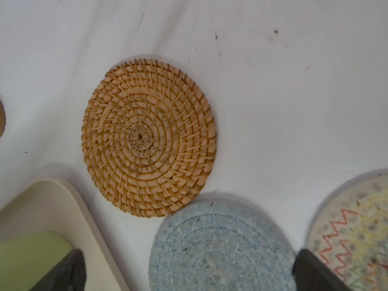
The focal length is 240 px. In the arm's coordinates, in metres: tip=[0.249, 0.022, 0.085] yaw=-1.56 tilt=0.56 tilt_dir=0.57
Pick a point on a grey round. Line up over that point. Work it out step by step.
Grey round: at (224, 281)
Spot straight below the gripper: (219, 203)
Error right in the picture ~ 0.004 m
Error up in the picture ~ -0.048 m
Picture right, in the arm's axes = (cos(yaw), sin(yaw)) = (cos(-1.56), sin(-1.56)) = (0.011, -1.000)
Picture up, in the arm's axes = (-sin(yaw), cos(yaw)) = (1.000, 0.011)
Move = error right * picture right + error up * picture up = 0.004 * (0.011, -1.000) + (-0.048) * (1.000, 0.011) = (-0.048, -0.005) m
Goal = tip + move = (0.249, 0.022) + (-0.048, -0.005) = (0.201, 0.017) m
Distance to move = sqrt((-0.048)**2 + (-0.005)**2) = 0.048 m
Lined up already (within 0.02 m)? 0.048 >= 0.02, so no
